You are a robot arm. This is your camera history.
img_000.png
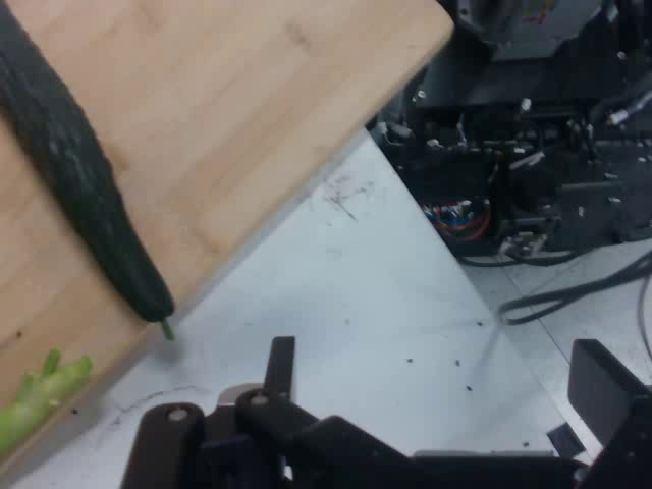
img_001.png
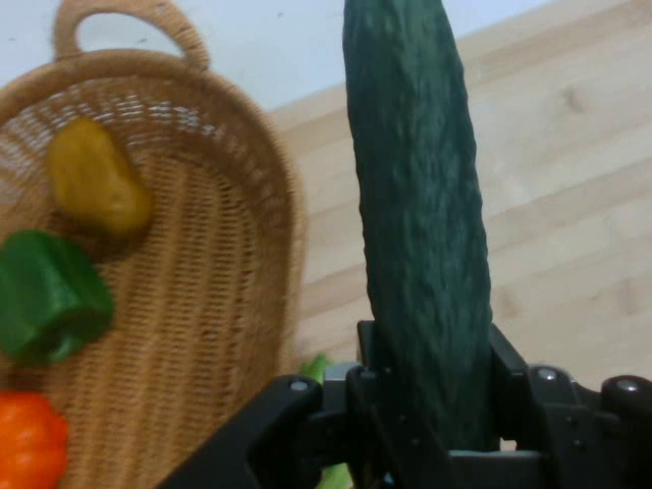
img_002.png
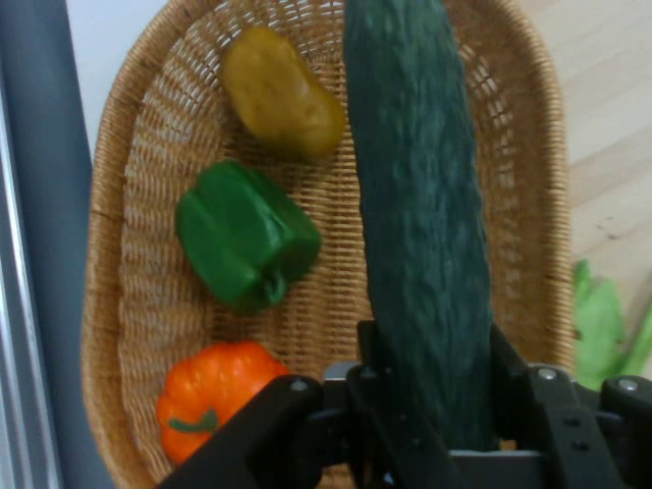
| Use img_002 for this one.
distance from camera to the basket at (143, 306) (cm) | 38.4 |
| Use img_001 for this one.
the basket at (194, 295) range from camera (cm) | 44.0 |
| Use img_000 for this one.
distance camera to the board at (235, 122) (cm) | 34.7 |
